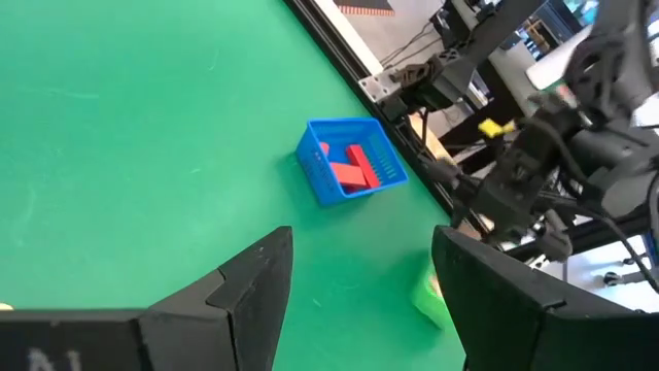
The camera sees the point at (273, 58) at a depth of 52.2 cm.
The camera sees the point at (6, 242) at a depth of 23.5 cm.
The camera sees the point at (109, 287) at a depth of 26.0 cm.
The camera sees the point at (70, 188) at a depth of 27.5 cm.
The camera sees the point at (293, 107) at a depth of 49.9 cm.
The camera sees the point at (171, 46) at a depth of 40.8 cm.
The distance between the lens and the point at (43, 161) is 27.2 cm.
